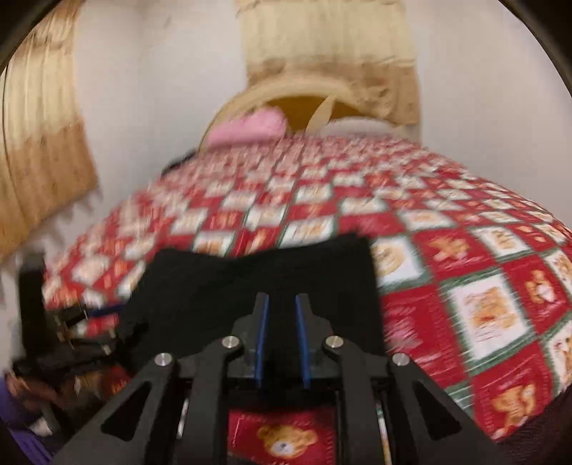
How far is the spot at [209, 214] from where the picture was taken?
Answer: about 18.8 in
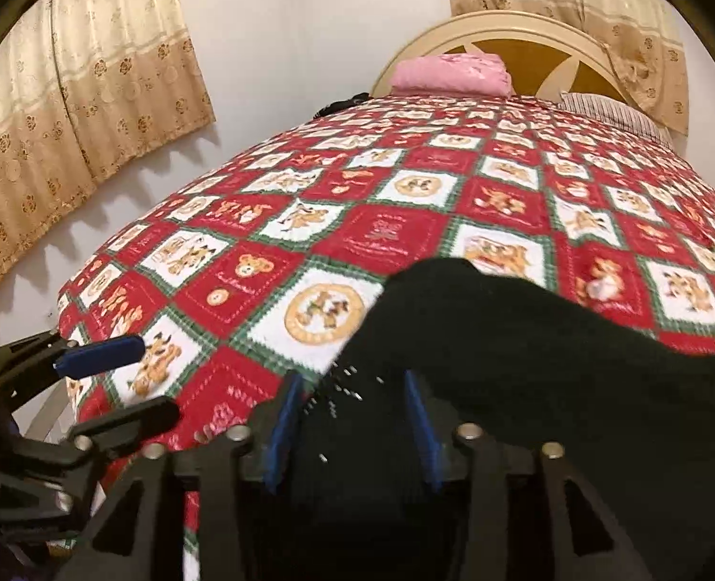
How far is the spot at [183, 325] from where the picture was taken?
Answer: about 7.3 in
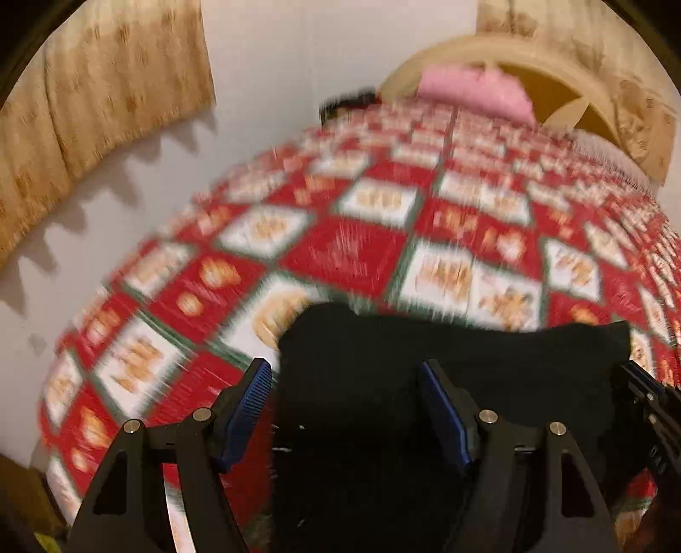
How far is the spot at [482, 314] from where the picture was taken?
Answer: about 7.2 in
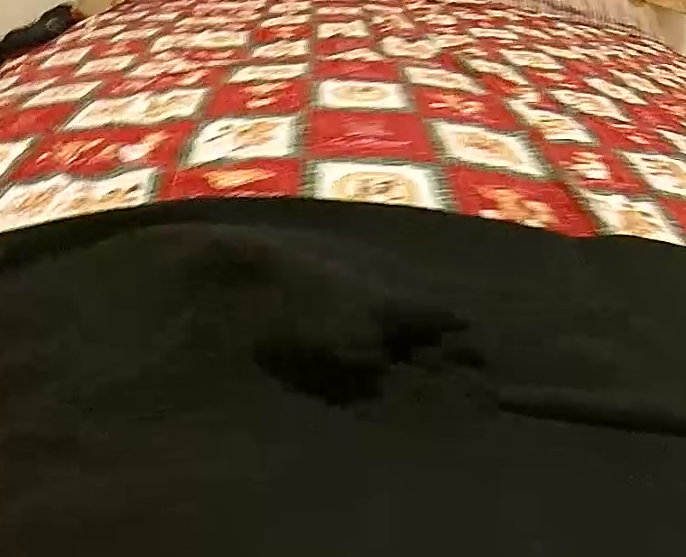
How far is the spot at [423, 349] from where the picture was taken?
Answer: about 8.8 in
